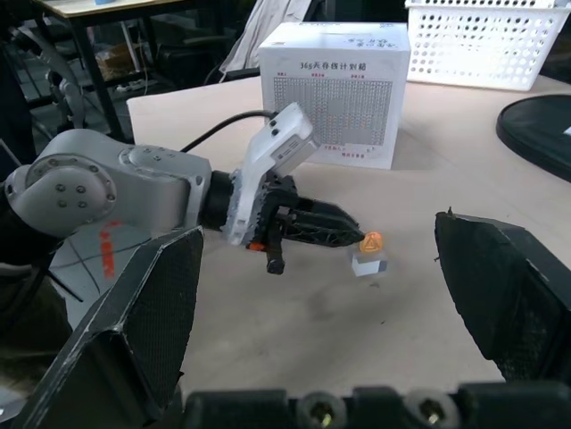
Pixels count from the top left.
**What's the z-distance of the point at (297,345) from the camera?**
26.8 centimeters

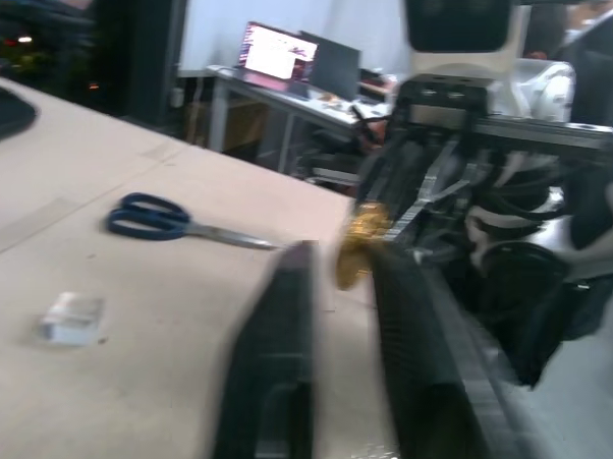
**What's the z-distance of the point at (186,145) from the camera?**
62.8 centimeters

